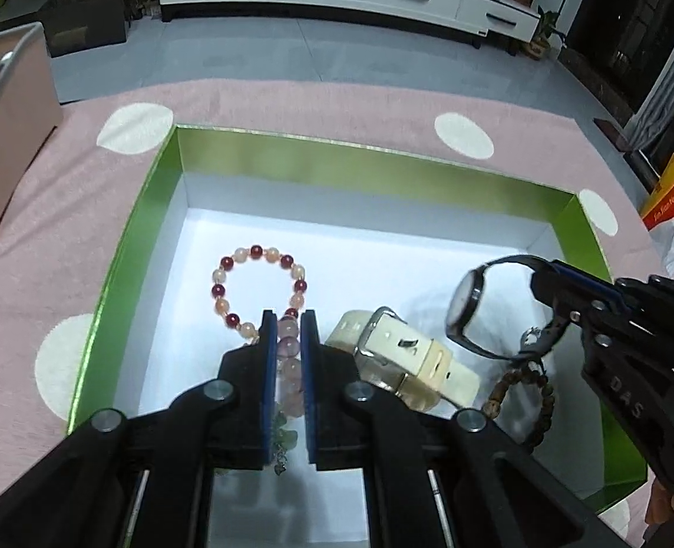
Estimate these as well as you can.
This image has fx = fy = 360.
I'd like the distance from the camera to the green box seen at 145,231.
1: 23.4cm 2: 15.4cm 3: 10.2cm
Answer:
2: 15.4cm
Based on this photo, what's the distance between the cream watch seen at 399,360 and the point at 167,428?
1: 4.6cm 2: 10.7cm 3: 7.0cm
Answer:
2: 10.7cm
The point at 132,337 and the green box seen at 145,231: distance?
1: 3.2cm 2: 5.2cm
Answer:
2: 5.2cm
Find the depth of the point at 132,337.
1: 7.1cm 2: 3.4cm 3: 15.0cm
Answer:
3: 15.0cm
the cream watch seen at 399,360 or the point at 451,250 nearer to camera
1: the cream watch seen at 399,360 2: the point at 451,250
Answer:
1: the cream watch seen at 399,360
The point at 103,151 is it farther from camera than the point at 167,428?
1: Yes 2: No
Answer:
1: Yes
